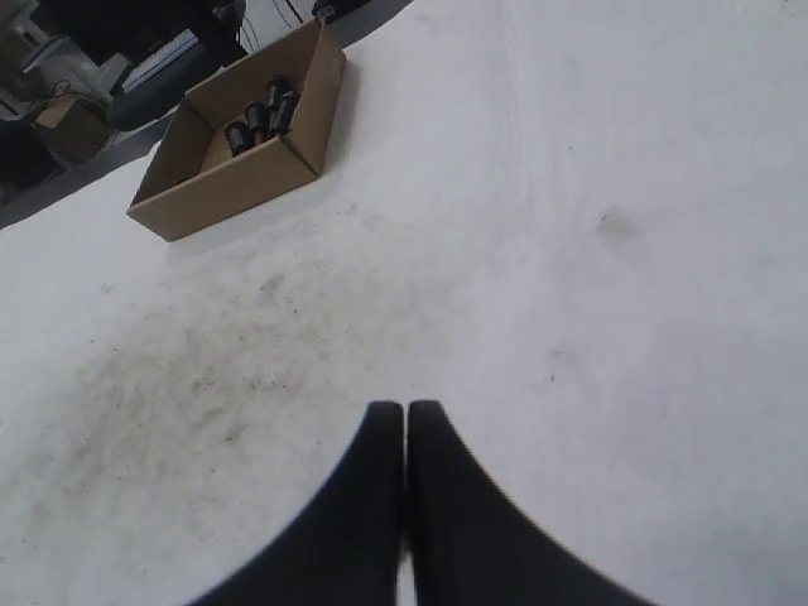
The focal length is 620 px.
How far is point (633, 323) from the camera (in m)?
0.24
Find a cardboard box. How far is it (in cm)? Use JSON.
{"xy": [195, 186], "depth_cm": 43.6}
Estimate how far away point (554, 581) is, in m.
0.06
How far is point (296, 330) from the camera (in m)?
0.34
